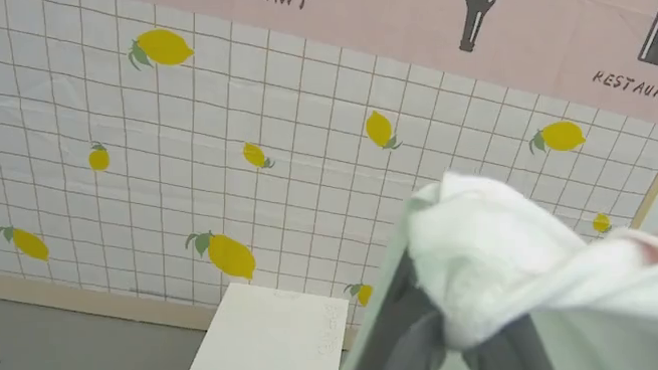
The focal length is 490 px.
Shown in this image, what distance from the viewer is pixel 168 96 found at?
77.2 centimetres

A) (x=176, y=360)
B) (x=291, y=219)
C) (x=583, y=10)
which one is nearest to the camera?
(x=583, y=10)

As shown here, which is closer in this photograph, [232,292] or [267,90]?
[267,90]

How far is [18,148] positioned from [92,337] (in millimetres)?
369

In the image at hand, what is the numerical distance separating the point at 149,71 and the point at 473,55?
1.516 ft

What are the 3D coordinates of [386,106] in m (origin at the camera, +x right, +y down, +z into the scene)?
(0.086, -0.120, 0.733)

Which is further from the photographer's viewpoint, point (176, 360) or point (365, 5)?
point (176, 360)

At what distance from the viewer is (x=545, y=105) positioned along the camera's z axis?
0.695 m

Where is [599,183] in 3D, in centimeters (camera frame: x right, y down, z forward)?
(44.7, -0.4, 74.6)

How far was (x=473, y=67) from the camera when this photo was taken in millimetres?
685

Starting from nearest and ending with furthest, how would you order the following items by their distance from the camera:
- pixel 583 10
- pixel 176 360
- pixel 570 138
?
pixel 583 10 → pixel 570 138 → pixel 176 360

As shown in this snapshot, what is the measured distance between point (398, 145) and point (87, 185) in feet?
1.655

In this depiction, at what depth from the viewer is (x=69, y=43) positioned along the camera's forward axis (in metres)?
0.752

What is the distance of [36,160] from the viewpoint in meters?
0.860

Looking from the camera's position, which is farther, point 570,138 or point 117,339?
point 117,339

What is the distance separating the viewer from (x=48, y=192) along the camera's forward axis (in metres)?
0.891

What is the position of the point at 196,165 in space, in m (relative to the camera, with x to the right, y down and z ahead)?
(-0.203, -0.032, 0.826)

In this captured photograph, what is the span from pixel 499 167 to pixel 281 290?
46.2cm

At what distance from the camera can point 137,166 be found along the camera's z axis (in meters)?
0.842

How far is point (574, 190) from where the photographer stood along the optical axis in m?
0.758

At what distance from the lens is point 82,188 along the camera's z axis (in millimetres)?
879

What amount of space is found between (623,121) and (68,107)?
83.8 centimetres

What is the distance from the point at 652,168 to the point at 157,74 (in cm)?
78.0
